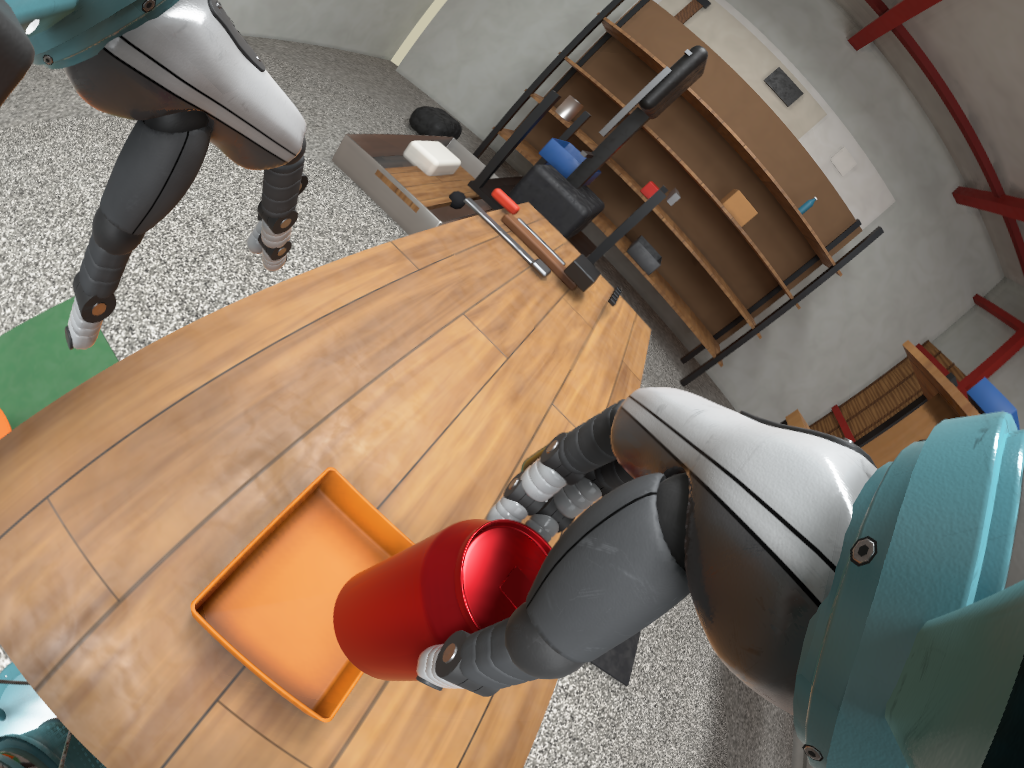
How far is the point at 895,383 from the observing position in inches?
153.97

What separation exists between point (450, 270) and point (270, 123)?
82.7 cm

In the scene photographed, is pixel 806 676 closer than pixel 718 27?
Yes

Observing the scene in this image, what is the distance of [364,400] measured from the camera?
58.3cm

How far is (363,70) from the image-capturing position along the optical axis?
12.897 ft

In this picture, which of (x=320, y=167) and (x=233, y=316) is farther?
(x=320, y=167)

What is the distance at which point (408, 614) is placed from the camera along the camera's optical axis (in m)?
0.137

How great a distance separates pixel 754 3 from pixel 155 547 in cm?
593.8

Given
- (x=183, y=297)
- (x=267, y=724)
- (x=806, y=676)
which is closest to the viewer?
(x=806, y=676)

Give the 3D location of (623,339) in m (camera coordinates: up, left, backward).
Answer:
(0.146, -0.365, -1.366)

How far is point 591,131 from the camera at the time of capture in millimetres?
3872

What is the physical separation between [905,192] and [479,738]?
604.1cm

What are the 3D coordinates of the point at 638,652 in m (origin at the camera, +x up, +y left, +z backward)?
(-1.314, -0.619, -1.751)

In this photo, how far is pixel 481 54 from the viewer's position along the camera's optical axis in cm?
426.0

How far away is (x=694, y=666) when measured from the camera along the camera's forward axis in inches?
75.84

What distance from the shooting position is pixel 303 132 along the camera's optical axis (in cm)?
13.7

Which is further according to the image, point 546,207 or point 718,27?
point 718,27

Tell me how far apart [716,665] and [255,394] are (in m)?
2.830

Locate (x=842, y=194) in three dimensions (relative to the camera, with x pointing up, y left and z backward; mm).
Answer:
(2166, -3778, -3537)

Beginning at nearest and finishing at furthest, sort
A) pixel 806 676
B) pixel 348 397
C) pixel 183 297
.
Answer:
pixel 806 676
pixel 348 397
pixel 183 297

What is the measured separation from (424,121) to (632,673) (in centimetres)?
447.7

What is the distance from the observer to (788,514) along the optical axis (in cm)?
5.3

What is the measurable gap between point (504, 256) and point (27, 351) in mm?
1590
